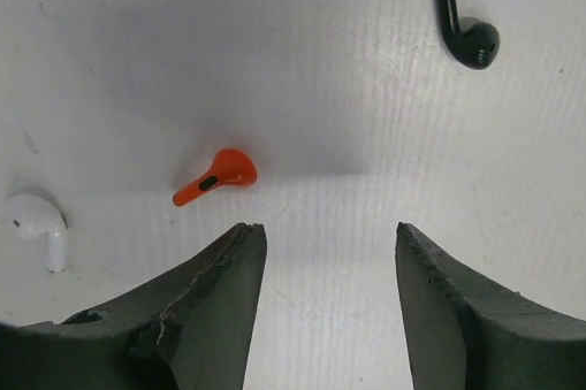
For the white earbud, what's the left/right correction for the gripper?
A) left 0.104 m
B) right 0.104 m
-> A
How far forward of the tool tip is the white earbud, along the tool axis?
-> 0.007 m
